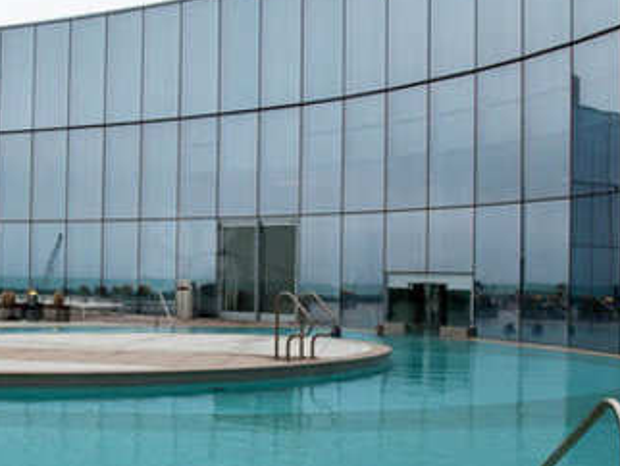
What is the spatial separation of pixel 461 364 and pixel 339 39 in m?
13.8

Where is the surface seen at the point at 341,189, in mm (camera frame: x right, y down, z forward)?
(954, -1389, 26441)

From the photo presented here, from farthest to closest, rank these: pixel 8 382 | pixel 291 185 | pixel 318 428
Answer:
pixel 291 185, pixel 8 382, pixel 318 428

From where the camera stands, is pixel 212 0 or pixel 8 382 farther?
pixel 212 0

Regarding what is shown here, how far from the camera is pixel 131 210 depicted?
30.4 meters

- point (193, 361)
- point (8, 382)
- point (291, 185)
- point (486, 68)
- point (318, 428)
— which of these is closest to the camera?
point (318, 428)

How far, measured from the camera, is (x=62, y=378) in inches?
407

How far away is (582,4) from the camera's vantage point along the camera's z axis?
20138 millimetres

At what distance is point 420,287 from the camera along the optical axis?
80.6 feet

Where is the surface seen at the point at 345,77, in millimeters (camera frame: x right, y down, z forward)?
(1056, -4952, 26282)

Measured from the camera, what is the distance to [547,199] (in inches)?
834

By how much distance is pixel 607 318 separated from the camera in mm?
19187

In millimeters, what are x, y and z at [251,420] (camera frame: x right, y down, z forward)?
(-670, 2120, 8949)

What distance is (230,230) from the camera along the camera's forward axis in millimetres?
29005

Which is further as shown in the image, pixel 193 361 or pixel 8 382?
pixel 193 361

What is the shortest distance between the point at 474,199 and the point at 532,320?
3.72 meters

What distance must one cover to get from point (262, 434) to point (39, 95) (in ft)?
88.9

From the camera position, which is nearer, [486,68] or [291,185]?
[486,68]

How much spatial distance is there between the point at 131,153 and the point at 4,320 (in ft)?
27.4

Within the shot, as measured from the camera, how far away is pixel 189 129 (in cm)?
2955

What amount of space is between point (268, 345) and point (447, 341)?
7.68 m

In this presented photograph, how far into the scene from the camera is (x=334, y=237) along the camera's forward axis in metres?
26.7

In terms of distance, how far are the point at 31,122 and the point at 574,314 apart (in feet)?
72.1
